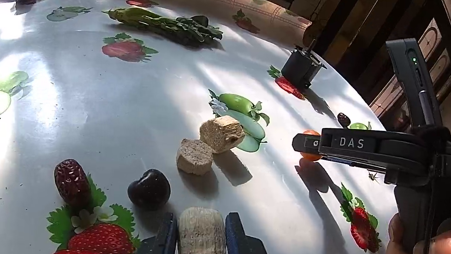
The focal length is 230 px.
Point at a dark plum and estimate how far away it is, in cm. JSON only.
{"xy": [149, 188], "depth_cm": 13.4}
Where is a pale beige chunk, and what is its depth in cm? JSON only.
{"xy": [201, 238], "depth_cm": 11.0}
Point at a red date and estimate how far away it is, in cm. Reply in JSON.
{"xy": [71, 181], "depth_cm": 12.1}
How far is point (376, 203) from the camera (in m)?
0.244
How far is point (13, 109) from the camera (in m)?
0.152
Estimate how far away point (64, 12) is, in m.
0.294
